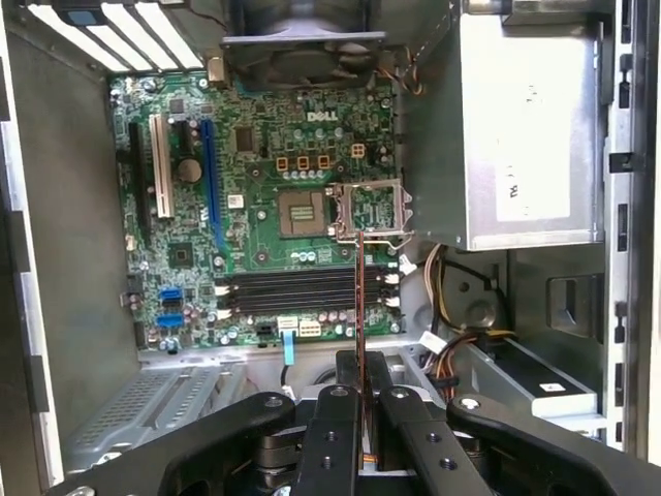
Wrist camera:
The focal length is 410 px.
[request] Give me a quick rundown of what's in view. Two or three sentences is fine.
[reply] We're looking down into an open desktop PC case with a green motherboard mounted inside. A fan sits at the top, a big silver metal box is at upper right, and bundles of coloured wires run below it. Black gripper hardware comes in from the bottom edge.
[request] Tell me the distance from the viewpoint to the surface at [644, 437].
[reply] 9.2 inches
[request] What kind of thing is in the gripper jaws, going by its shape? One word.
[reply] Strip
[request] How far away from the viewer does the processor socket at [368, 206] sit?
[reply] 14.6 inches
[request] How much distance lies between the surface at [639, 452] and the surface at [434, 160], point to point?
[reply] 8.5 inches
[request] Compared with the surface at [434, 160], is the power supply at [527, 135] closer to the camera? Return a boolean.
[reply] True
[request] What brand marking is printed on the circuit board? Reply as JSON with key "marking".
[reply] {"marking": "DELL"}
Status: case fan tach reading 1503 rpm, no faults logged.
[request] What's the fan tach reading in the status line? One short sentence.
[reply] The fan tach reads 1503 rpm.
